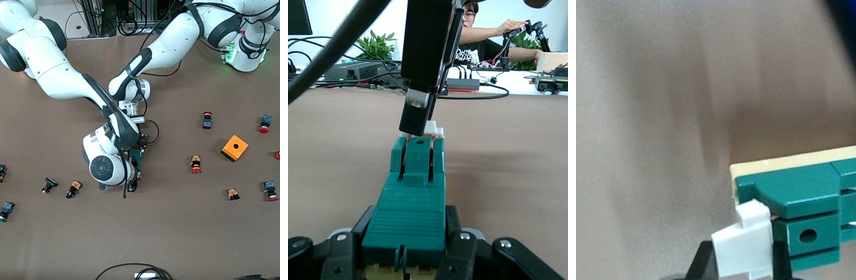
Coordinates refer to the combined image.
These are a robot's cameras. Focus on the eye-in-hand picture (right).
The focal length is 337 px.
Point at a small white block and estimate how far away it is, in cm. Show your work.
Pixel: (742, 241)
Opposite edges: (737, 205), (748, 275)
Apparent size = √((748 - 737)² + (275 - 205)²) = 71 px
True size ≈ 3.2 cm
Depth = focal length · true size / apparent size = 337 · 3.2 / 71 = 15.2 cm
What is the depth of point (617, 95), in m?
0.17
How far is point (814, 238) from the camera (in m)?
0.16
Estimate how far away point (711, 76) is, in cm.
17.0
